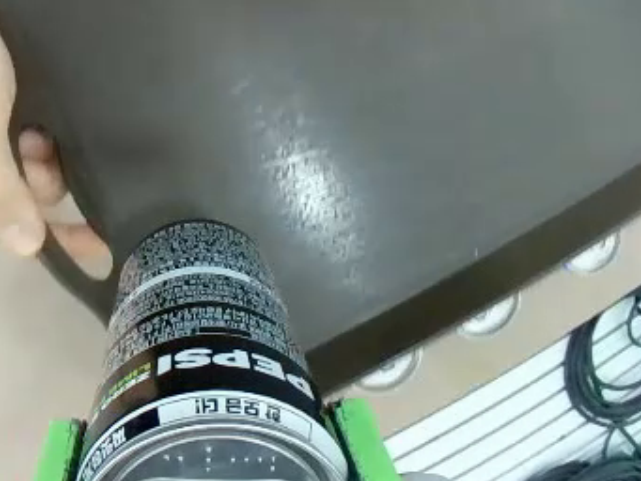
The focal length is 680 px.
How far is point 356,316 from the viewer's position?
0.36m

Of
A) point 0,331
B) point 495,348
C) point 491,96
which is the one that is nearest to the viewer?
point 491,96

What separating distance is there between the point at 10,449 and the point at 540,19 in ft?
1.71

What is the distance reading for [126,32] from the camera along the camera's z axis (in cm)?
31.5

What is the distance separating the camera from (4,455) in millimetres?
524

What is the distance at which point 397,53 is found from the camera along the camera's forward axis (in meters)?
0.34

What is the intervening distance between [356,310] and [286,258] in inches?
1.84

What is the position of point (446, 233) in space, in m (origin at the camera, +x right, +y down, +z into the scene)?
(0.067, -0.003, 0.359)

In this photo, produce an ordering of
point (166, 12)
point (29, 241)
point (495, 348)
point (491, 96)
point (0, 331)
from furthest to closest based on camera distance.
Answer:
1. point (495, 348)
2. point (0, 331)
3. point (491, 96)
4. point (166, 12)
5. point (29, 241)

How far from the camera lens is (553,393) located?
2.464 feet

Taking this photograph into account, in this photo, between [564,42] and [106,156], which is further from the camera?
[564,42]

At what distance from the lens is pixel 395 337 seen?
34.2 cm

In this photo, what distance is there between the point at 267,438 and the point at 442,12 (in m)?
0.28

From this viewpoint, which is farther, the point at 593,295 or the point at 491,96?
the point at 593,295

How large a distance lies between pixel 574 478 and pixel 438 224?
1.779 ft

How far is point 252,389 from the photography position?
128mm

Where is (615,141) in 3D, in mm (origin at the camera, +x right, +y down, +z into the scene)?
(173, -56, 370)

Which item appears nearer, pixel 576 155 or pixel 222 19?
pixel 222 19

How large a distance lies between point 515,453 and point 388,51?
0.57 meters

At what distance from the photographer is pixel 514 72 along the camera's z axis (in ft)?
1.16

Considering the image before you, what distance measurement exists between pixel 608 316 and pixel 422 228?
1.595ft

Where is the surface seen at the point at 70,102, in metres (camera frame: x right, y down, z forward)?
(-0.122, -0.069, 0.315)

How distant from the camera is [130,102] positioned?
0.32m
